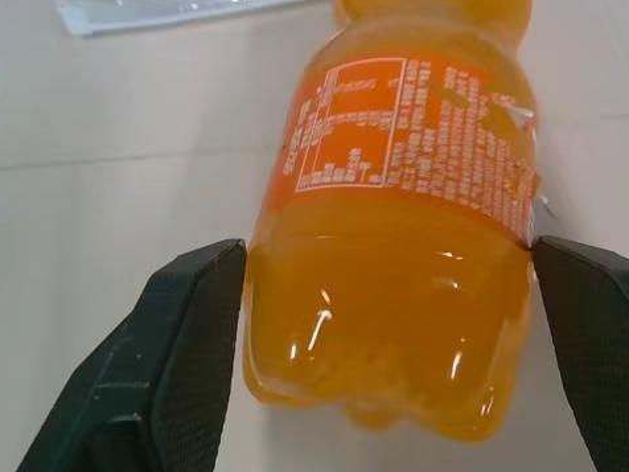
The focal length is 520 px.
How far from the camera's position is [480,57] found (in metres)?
0.103

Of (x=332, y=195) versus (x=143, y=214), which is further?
(x=143, y=214)

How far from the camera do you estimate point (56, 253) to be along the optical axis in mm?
160

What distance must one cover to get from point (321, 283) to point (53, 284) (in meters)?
0.102

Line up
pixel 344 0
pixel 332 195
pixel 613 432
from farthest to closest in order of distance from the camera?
pixel 344 0
pixel 332 195
pixel 613 432

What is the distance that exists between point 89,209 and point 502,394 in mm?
133

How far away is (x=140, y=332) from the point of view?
0.068 m

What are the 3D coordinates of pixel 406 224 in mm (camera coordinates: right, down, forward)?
(16, -2, 87)

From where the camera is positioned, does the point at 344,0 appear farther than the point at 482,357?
Yes

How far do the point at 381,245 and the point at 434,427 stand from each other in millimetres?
33

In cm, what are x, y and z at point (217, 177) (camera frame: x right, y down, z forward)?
(-3.0, -1.8, 16.2)

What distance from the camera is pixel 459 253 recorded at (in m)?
0.087

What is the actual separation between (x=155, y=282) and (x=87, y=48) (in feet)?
0.514

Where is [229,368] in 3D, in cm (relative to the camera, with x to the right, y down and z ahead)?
(-1.5, 2.3, 9.2)

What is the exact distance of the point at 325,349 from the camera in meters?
0.087

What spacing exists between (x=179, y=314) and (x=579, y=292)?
2.46 inches

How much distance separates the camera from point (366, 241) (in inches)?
3.45

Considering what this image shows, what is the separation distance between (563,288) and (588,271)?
0.010 meters

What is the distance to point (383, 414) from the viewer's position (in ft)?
0.312

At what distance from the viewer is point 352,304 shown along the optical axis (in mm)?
87

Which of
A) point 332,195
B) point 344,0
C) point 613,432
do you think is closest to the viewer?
point 613,432

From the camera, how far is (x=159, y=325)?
2.72 inches

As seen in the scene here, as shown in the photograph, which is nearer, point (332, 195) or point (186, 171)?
point (332, 195)
